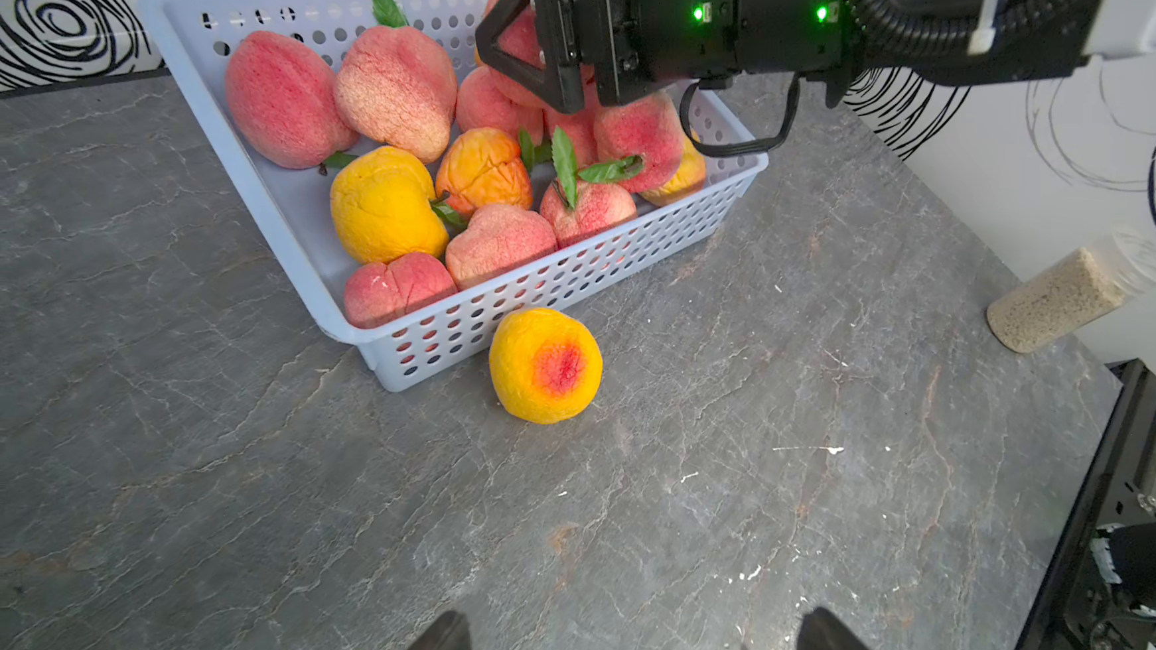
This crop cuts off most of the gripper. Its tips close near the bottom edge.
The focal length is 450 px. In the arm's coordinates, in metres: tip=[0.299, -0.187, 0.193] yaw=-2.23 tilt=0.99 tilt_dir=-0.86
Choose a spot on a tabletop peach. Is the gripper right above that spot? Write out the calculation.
Tabletop peach: pixel (545, 365)
Spot straight below the gripper: (537, 631)
Error right in the picture: about -0.014 m
Error up in the picture: about 0.126 m
Picture right, in the arm's axes = (cos(yaw), sin(yaw)) = (cos(-2.23), sin(-2.23)) = (-0.612, -0.790)
Picture up, in the arm's axes = (-sin(yaw), cos(yaw)) = (0.790, -0.612)
Move = error right * picture right + error up * picture up = -0.014 * (-0.612, -0.790) + 0.126 * (0.790, -0.612) = (0.108, -0.066) m
New position = tip + move = (0.299, -0.187) + (0.108, -0.066) = (0.407, -0.253) m
Length of the move = sqrt(0.108^2 + (-0.066)^2) = 0.127 m
Lined up (within 0.02 m)? 0.127 >= 0.02, so no
